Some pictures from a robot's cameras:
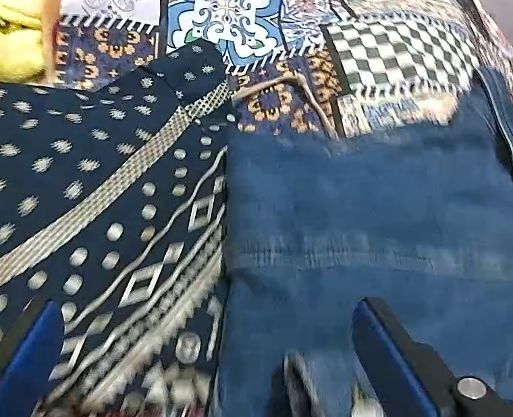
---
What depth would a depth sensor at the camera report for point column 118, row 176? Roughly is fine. 0.25 m
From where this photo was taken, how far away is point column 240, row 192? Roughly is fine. 0.23 m
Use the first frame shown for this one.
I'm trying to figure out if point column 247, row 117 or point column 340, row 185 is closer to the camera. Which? Point column 340, row 185
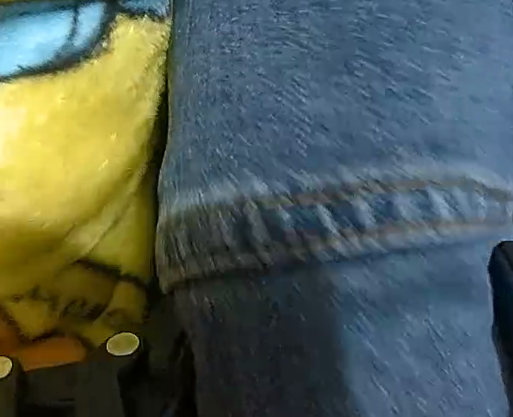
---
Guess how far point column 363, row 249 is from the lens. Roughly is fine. 0.07 m
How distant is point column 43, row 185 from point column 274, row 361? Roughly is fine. 0.06 m
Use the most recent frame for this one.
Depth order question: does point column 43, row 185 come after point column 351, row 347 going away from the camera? Yes
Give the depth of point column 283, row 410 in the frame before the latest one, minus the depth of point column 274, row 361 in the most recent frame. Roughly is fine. 0.09 m
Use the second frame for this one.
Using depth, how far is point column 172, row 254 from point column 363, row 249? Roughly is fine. 0.04 m
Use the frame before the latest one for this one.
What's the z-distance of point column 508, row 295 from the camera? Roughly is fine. 0.23 m
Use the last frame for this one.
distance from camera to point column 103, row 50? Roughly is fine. 0.09 m
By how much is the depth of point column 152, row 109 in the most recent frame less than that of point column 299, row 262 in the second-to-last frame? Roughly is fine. 0.10 m
